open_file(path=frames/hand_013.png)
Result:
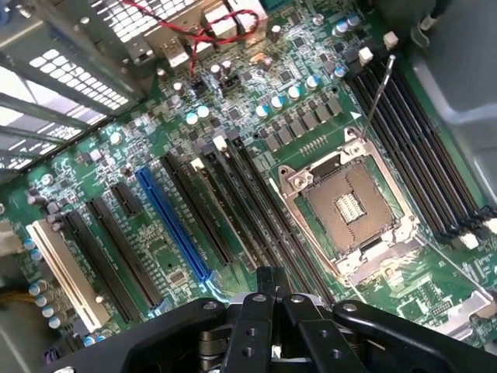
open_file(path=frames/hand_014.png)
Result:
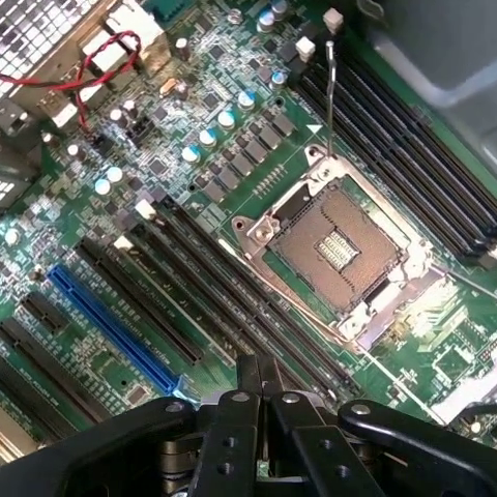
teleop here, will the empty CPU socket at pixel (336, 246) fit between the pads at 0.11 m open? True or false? true
